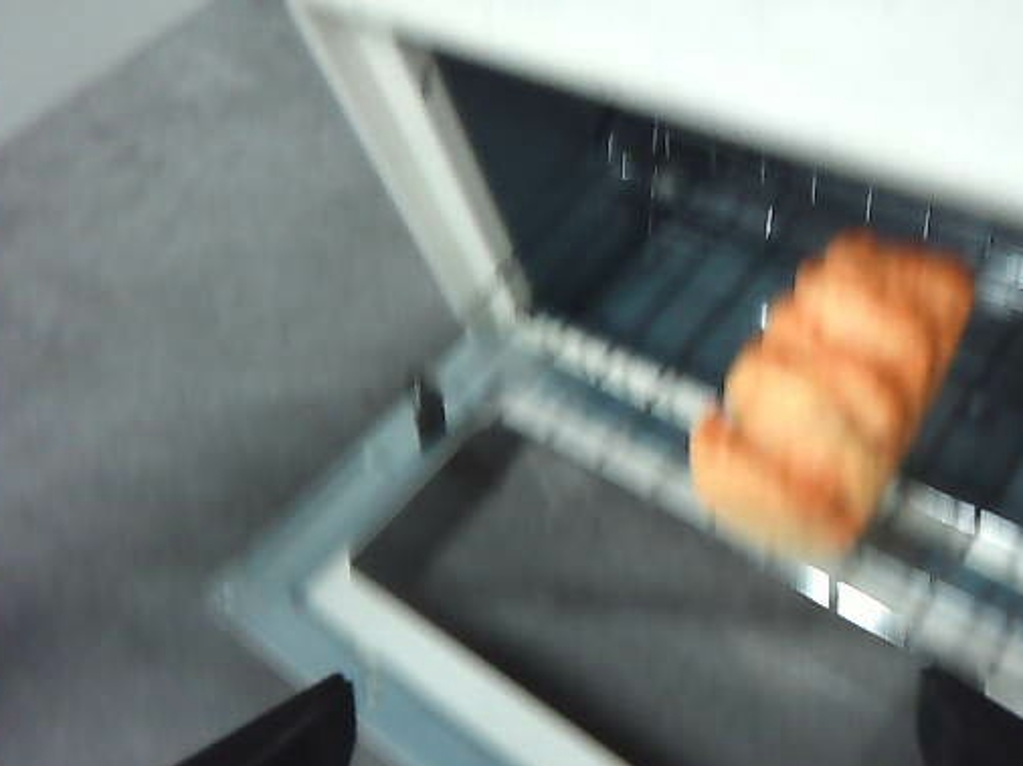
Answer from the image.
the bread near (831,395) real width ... 5.8 centimetres
